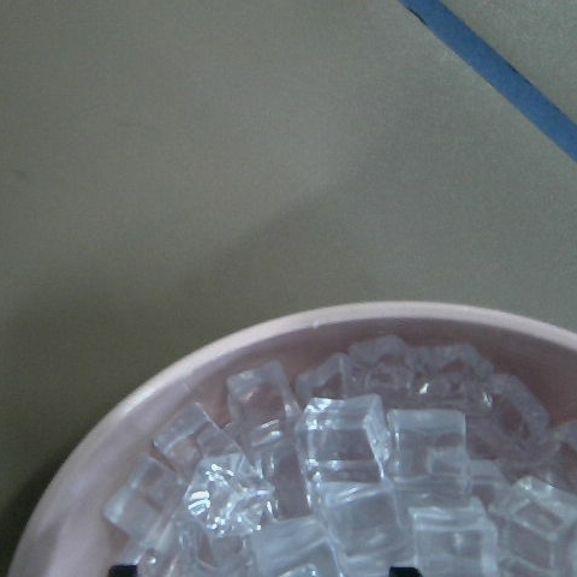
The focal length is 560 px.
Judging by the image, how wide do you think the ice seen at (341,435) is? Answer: 1.1 in
